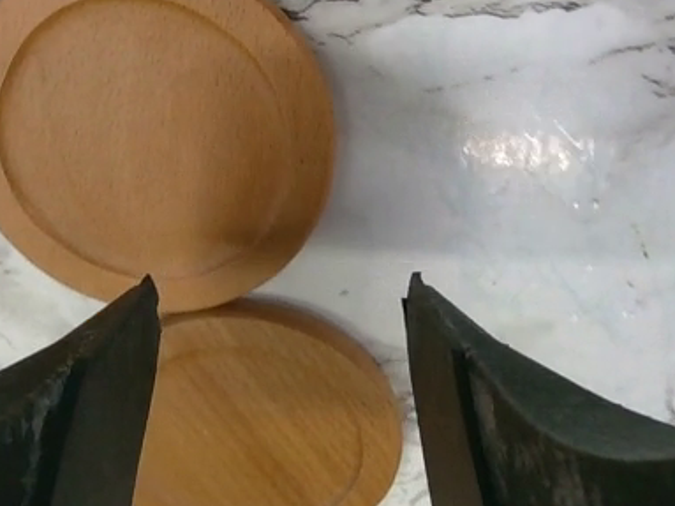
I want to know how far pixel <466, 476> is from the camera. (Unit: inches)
It's about 3.8 in away.
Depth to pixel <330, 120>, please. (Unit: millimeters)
Estimated at 154 mm.
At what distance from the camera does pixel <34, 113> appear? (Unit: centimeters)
Roughly 15.6 cm.
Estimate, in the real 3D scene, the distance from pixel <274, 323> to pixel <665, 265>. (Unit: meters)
Best guess: 0.100 m.
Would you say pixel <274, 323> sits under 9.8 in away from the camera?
Yep.
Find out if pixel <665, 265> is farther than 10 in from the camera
Nope.
